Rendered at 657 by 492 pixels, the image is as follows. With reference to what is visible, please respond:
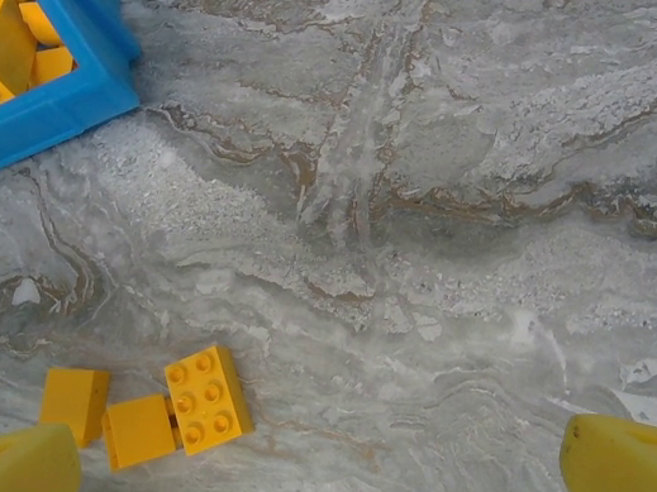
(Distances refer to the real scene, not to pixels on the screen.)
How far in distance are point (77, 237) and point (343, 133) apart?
0.186m

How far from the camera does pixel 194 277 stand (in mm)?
293

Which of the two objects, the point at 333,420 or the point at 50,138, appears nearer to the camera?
the point at 333,420

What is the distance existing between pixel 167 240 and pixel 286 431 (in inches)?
5.37

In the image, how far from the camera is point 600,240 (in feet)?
0.827

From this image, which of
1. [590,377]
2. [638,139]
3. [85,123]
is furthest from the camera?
[85,123]

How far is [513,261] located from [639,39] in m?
0.146

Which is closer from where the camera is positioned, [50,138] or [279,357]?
[279,357]

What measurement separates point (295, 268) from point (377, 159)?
8.0 centimetres

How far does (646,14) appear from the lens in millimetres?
282

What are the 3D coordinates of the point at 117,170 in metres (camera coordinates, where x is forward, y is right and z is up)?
(0.329, -0.142, 0.051)

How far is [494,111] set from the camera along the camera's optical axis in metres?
0.284

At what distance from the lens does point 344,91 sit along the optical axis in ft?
1.015

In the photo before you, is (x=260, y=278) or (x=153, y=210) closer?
(x=260, y=278)

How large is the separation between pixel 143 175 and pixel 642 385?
30.4 cm

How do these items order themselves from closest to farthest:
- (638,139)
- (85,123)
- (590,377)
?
(590,377), (638,139), (85,123)

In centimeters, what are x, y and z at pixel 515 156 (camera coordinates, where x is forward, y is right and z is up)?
(27.4, 10.3, 4.9)

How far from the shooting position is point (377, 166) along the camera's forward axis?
0.290 meters

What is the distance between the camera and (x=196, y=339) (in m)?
0.282

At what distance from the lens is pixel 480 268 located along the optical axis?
0.854ft

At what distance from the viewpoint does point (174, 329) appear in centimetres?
28.6

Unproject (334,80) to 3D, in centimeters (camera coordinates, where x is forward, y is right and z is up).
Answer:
(31.3, 0.4, 10.4)

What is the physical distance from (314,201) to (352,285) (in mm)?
55
